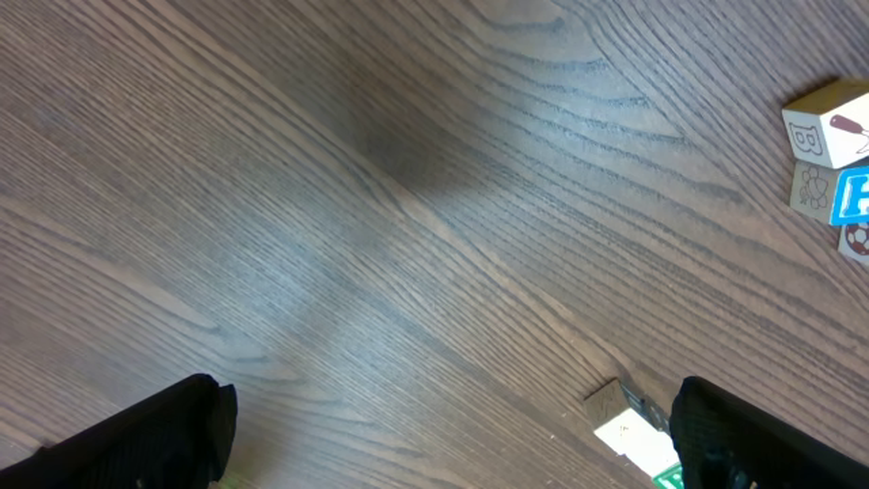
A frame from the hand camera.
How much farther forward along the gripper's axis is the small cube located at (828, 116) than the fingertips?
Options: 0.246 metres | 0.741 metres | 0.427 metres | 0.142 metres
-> 0.142 metres
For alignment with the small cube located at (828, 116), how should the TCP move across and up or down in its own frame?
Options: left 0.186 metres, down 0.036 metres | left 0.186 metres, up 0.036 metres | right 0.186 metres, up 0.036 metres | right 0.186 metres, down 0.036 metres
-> right 0.186 metres, up 0.036 metres
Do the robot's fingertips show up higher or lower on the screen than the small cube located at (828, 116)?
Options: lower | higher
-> lower
